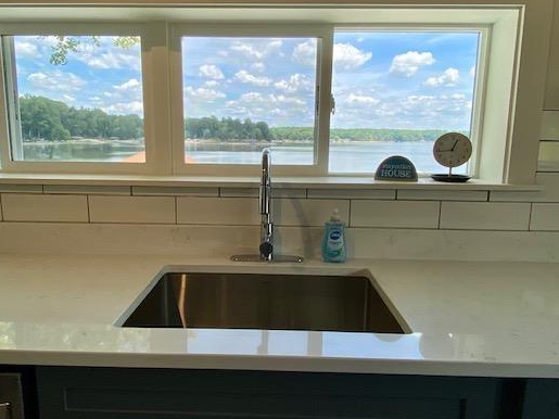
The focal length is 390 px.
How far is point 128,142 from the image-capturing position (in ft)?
4.58

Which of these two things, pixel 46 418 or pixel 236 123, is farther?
pixel 236 123

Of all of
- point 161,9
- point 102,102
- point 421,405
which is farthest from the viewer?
point 102,102

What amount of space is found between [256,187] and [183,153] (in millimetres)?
322

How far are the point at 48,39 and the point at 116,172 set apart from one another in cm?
53

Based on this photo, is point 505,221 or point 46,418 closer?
point 46,418

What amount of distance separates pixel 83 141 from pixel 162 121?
1.11ft

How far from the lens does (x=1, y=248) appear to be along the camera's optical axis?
4.28ft

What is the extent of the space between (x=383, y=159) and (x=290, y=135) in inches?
14.0

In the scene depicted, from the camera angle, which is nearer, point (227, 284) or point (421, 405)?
point (421, 405)

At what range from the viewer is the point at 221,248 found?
4.30 ft

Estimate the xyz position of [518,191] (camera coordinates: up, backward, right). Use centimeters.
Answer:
(6, -126, 76)

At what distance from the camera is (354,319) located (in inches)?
47.9

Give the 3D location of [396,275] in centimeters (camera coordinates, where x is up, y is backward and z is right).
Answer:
(-19, -117, 35)

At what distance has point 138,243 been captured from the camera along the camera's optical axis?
1.30 metres

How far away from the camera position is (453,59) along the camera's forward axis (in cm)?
138

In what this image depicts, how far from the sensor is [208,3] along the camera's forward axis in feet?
3.66

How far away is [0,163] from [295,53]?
1158 millimetres

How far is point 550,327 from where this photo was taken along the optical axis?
2.83 ft

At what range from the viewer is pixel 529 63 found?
117cm

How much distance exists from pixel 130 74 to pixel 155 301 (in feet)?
2.60

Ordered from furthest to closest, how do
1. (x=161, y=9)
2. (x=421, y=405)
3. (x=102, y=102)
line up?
(x=102, y=102)
(x=161, y=9)
(x=421, y=405)

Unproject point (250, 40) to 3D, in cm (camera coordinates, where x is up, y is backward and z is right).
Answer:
(60, -134, -10)
